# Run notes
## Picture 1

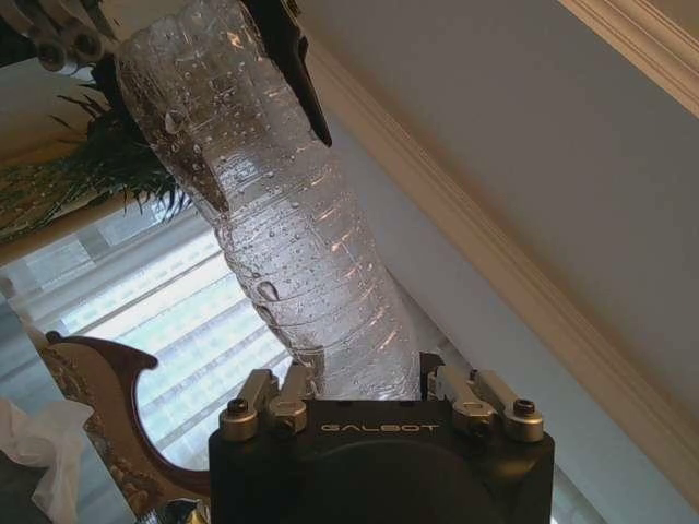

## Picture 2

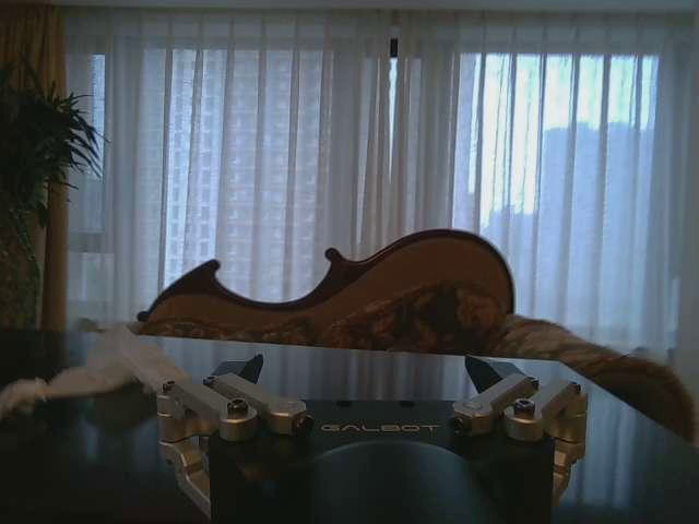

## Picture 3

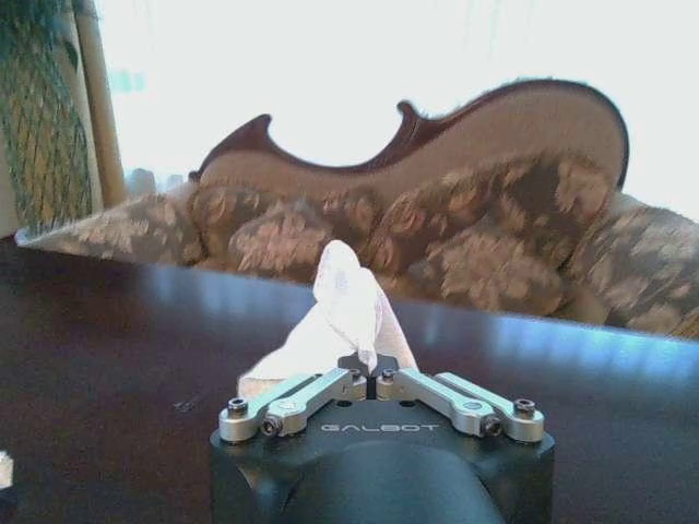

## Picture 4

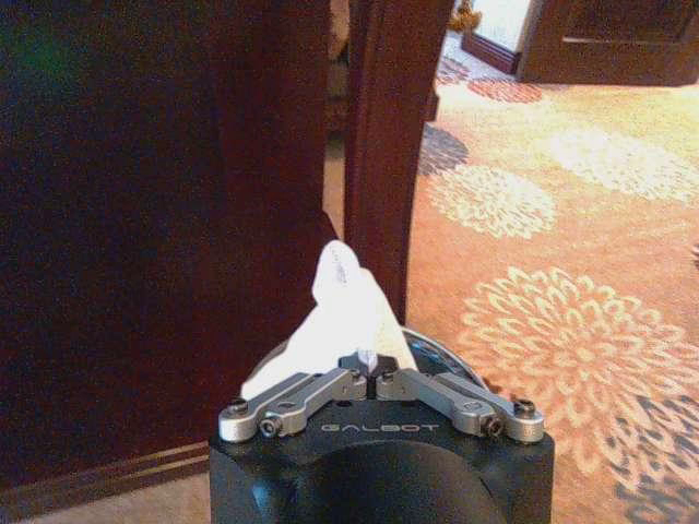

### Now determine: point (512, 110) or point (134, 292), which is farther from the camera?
point (512, 110)

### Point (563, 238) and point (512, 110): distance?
0.78 m

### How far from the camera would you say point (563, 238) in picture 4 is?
0.98 m

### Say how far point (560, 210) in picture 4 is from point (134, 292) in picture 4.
0.99 m

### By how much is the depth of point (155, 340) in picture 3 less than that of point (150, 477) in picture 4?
0.12 m

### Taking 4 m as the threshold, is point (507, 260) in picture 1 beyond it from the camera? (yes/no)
no

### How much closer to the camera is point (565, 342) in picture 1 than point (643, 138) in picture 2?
0.62 m

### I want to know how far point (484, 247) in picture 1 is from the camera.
1.90 m

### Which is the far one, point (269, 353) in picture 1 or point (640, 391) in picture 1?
point (269, 353) in picture 1

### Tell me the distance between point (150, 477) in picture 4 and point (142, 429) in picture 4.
0.06 m

